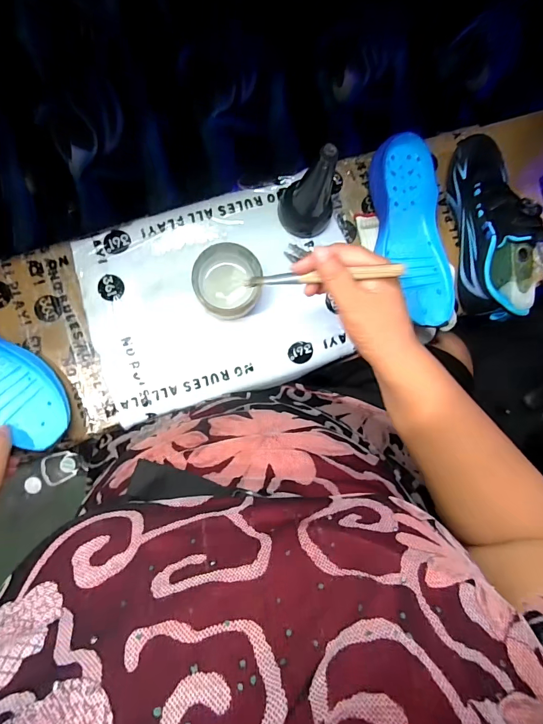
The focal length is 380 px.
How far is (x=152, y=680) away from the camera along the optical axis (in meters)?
0.16

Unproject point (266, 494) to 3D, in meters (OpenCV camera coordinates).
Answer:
(-0.004, 0.104, 0.301)

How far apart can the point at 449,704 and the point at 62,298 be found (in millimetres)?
518

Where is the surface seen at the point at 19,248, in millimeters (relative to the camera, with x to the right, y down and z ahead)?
(-359, -161, 544)

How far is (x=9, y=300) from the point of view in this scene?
0.48 metres

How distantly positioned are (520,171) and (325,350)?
38.9cm

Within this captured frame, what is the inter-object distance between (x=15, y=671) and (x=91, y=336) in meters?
0.38

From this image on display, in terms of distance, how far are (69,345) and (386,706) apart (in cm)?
47.1

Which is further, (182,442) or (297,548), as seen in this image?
(182,442)

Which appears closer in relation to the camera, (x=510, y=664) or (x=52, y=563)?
(x=510, y=664)

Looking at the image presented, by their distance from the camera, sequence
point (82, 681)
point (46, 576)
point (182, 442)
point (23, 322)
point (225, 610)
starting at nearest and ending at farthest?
point (82, 681) < point (225, 610) < point (46, 576) < point (182, 442) < point (23, 322)

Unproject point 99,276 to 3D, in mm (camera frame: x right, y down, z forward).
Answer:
(-216, -107, 481)

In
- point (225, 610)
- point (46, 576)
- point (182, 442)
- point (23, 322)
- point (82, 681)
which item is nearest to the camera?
point (82, 681)

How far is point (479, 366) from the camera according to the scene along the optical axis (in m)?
0.69

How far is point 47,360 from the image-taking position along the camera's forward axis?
47.5 cm

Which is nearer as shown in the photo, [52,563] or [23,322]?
[52,563]

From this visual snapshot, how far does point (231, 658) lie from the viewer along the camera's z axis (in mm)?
168

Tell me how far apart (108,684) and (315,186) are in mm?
432

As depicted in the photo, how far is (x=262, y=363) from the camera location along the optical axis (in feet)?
1.62

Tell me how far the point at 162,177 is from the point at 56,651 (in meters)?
0.56

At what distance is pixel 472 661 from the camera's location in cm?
17.6

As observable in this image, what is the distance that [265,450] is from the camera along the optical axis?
1.097 ft

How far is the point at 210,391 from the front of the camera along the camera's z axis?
1.597ft
